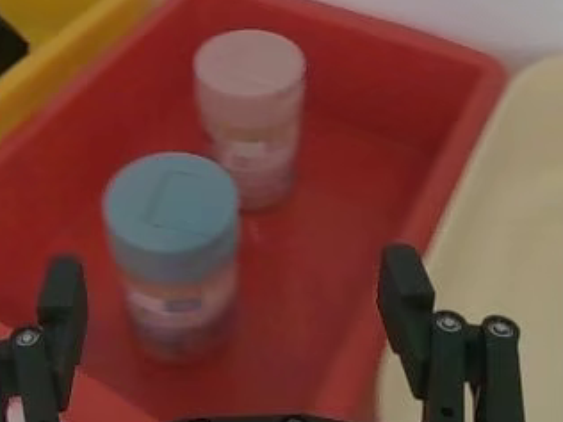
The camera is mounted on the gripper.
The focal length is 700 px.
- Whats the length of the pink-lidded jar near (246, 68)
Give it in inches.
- 3.5 in
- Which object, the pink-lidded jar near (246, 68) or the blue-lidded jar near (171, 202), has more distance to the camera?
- the pink-lidded jar
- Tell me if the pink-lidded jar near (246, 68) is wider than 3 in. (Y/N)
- N
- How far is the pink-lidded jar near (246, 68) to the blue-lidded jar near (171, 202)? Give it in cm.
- 8.5 cm
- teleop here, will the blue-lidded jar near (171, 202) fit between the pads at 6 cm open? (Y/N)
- Y
